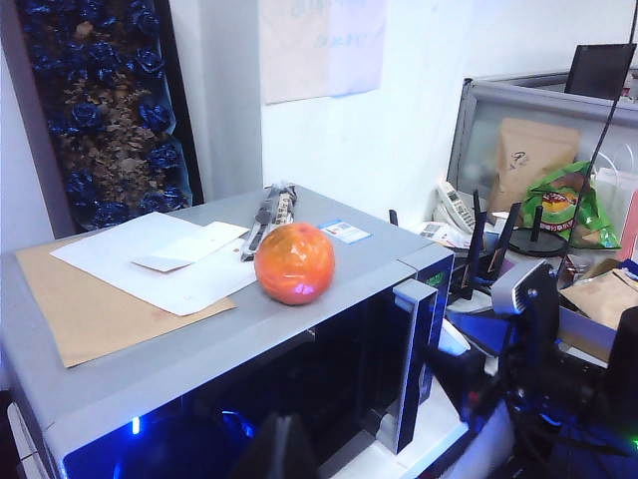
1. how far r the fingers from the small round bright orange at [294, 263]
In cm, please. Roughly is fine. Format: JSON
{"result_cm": 31}
